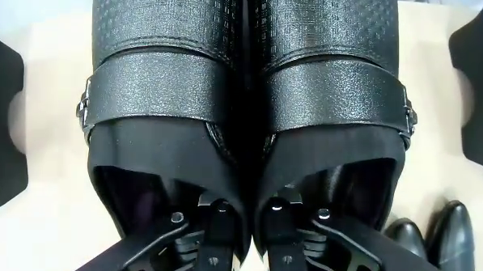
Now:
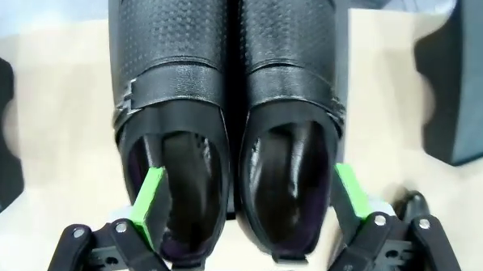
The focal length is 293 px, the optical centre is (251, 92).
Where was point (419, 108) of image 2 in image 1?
[458, 108]
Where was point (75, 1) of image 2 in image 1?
hidden
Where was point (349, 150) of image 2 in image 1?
hidden
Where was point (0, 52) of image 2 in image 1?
[11, 45]
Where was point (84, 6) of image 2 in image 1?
hidden
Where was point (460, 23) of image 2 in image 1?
out of view
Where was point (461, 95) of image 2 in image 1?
out of view
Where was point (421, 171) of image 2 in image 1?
[461, 177]
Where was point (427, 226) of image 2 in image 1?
on the gripper
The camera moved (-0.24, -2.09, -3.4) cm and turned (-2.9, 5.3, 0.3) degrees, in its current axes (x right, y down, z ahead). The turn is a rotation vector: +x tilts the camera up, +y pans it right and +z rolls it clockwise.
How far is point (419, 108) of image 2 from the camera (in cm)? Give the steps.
Same point in image 1: (458, 108)
Lens distortion: too large to triangulate
Depth ≈ 37.7 cm
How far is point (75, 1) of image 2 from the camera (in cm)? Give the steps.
Same point in image 1: hidden, so can't triangulate
Depth ≈ 102.8 cm
